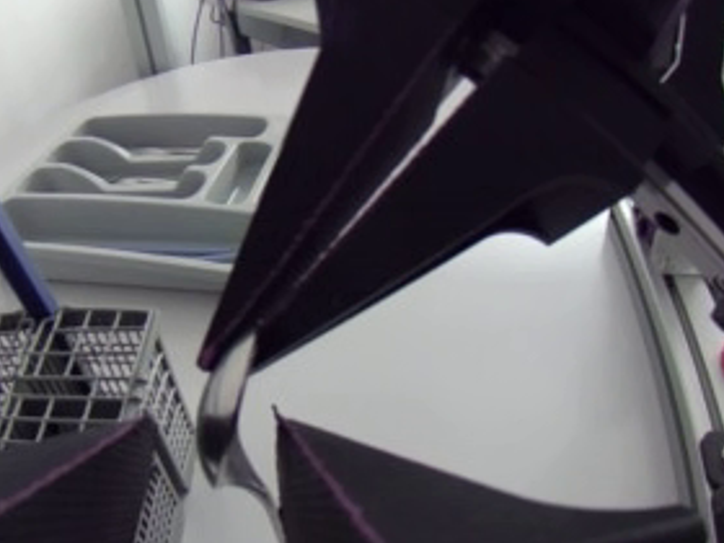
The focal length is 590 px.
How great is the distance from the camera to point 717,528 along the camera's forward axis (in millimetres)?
271

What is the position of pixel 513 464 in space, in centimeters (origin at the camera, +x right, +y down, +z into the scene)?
(10.2, 12.3, 36.0)

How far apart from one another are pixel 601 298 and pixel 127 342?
1.233 ft

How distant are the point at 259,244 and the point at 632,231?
0.463 metres

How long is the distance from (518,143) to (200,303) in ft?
1.415

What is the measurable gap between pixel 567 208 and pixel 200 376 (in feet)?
1.171

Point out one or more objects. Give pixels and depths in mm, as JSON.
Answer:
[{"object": "drawer organizer", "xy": [133, 174], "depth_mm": 653}]

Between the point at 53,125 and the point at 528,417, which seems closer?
the point at 528,417

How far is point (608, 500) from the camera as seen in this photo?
33.4cm

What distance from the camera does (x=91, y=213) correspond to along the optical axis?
542 millimetres

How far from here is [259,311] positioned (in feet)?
0.325

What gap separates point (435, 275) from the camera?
50.6cm

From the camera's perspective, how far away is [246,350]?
9.7 cm

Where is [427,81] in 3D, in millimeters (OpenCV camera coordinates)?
(13, -34, 101)

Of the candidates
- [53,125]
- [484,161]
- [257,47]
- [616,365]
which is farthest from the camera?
[257,47]

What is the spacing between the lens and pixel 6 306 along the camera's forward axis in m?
0.493

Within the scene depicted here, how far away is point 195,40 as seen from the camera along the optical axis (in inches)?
56.04

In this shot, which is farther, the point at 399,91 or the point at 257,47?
the point at 257,47
